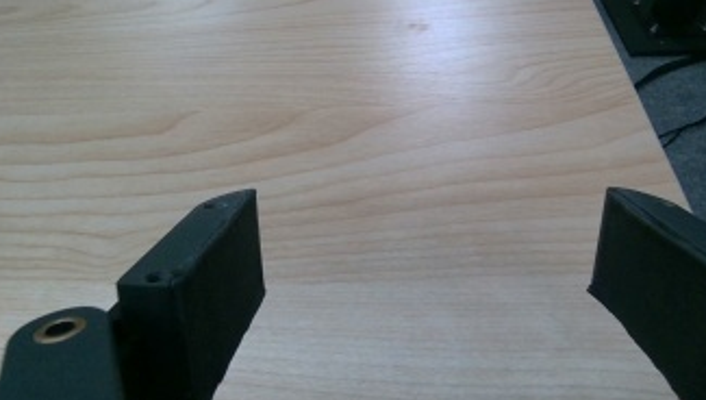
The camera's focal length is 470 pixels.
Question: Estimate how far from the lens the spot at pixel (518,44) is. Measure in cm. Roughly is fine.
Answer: 23 centimeters.

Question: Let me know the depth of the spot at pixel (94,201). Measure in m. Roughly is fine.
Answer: It's 0.19 meters away.

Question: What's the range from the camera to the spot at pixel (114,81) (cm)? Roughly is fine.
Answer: It's 24 centimeters away.

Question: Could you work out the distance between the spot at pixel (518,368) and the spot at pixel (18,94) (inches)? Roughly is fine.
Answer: About 10 inches, straight-line.

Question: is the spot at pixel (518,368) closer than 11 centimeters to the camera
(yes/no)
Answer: No.

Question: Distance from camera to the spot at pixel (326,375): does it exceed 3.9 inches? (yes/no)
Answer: Yes.

